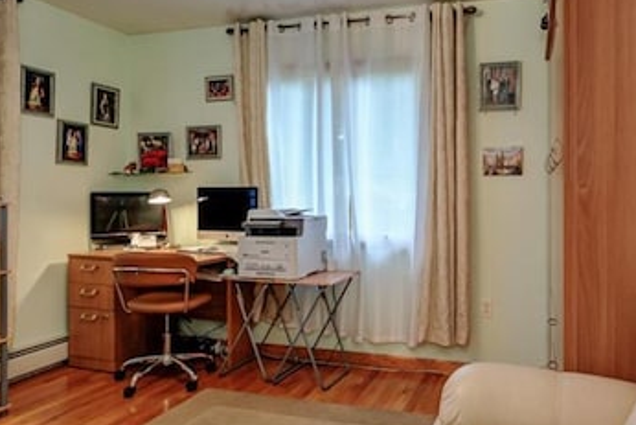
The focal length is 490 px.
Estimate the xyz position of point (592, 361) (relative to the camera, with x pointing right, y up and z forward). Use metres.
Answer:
(0.83, -0.44, 1.42)

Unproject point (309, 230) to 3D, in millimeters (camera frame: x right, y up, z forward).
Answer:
(-33, -112, 3226)

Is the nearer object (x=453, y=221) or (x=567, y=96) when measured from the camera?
(x=567, y=96)

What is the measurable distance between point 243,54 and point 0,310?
221 centimetres

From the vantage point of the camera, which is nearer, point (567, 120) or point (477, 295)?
point (567, 120)

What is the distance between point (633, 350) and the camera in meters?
1.36

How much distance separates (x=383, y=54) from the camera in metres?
3.39

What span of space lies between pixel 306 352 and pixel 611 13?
303 centimetres

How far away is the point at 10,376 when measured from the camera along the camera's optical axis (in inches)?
134

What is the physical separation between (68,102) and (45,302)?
1.40 meters

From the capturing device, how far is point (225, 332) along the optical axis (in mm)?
3954

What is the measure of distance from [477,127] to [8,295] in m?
2.99

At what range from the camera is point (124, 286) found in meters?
3.45

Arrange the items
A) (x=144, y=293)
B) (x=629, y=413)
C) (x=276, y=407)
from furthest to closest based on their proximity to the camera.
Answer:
(x=144, y=293)
(x=276, y=407)
(x=629, y=413)

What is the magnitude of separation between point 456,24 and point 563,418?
2.59 m

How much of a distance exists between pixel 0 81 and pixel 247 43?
1.55 m

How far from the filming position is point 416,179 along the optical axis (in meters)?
3.27

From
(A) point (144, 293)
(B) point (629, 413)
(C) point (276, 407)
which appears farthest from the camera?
(A) point (144, 293)

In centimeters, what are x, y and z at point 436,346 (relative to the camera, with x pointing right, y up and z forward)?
(83, -91, 336)

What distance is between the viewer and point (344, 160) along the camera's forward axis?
11.4ft

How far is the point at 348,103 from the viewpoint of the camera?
344 centimetres

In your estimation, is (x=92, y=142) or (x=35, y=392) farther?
(x=92, y=142)

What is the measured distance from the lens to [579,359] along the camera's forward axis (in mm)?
1435
